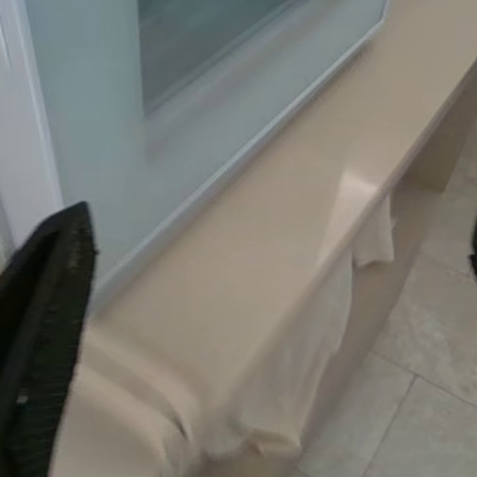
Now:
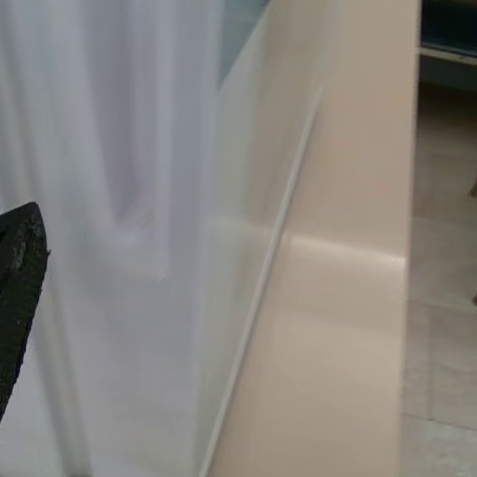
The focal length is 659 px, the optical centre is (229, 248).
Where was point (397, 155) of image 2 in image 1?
[429, 100]
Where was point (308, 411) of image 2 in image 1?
[229, 272]
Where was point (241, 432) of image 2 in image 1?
[166, 270]
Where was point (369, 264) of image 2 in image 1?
[347, 181]
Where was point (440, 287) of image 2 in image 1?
out of view
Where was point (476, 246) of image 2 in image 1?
out of view
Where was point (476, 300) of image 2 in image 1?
out of view
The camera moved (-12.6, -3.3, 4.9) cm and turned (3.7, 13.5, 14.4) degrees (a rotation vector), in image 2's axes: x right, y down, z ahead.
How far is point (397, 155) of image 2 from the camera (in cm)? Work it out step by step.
In image 1: (429, 100)
Lens distortion: small
Without the rotation = (429, 100) rotated by (-3.7, -13.5, -14.4) degrees = (233, 124)
Disparity in x = 233 - 397 = -164 px
Pixels from centre = 233 - 229 = 4 px
Depth = (focal length × move right - pixels from centre × move ahead) / disparity = (659 × (-12.6) - 4 × 4.9) / (-164) = (-8303.4 - 19.6) / (-164) = -8323 / (-164) = 50.8 cm
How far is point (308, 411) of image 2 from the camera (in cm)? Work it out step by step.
In image 1: (229, 272)
Lens distortion: small
Without the rotation = (229, 272) rotated by (-3.7, -13.5, -14.4) degrees = (84, 335)
Disparity in x = 84 - 308 = -224 px
Pixels from centre = 84 - 229 = -145 px
Depth = (focal length × move right - pixels from centre × move ahead) / disparity = (659 × (-12.6) - (-145) × 4.9) / (-224) = (-8303.4 - (-710.5)) / (-224) = -7592.9 / (-224) = 33.9 cm
